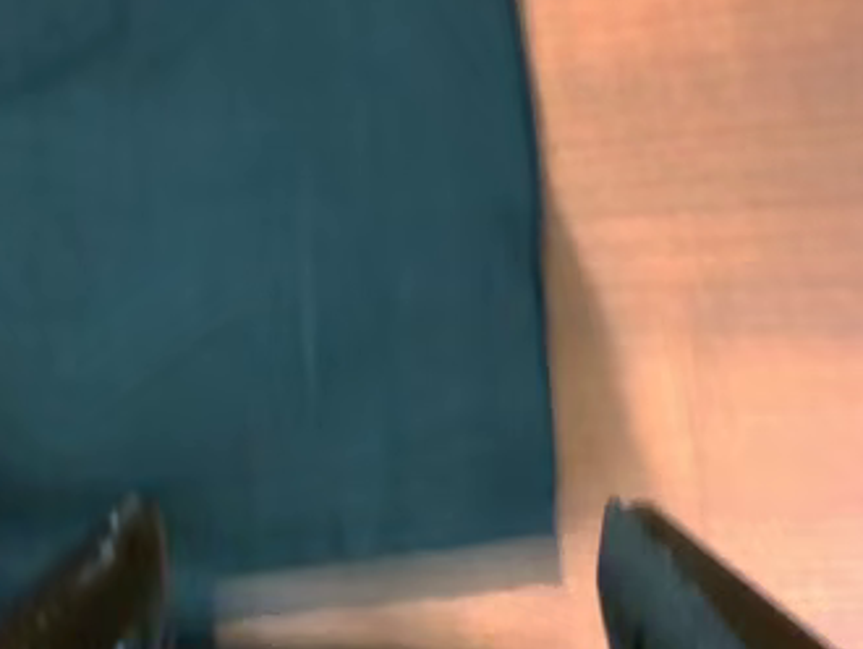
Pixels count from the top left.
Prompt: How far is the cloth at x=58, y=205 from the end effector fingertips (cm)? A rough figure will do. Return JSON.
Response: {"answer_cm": 29}

